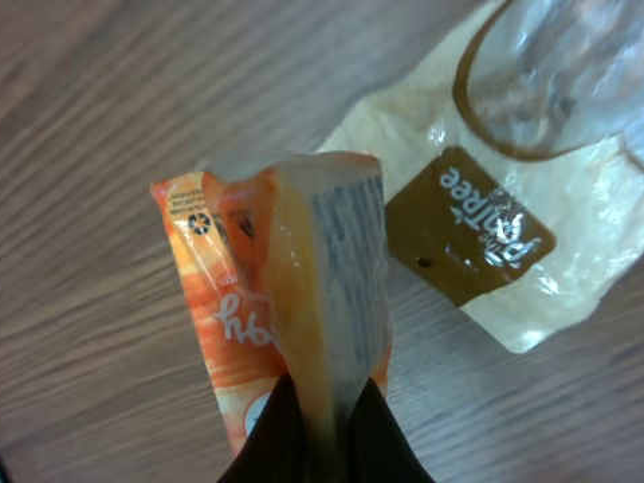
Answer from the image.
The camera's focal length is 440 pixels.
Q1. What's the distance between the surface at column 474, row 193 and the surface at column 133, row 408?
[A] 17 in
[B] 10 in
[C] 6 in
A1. [B] 10 in

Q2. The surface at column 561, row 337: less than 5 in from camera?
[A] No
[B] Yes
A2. [A] No

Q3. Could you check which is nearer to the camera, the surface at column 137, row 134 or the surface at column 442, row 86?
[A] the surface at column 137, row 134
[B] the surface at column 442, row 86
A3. [B] the surface at column 442, row 86

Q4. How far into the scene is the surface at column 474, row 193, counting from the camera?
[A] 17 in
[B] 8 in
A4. [B] 8 in

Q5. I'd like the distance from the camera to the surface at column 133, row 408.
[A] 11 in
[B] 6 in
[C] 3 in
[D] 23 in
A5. [A] 11 in

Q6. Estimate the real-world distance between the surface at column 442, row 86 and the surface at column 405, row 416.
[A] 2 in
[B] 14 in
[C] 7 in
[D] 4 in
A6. [C] 7 in

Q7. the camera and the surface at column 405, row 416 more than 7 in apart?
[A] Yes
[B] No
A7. [A] Yes

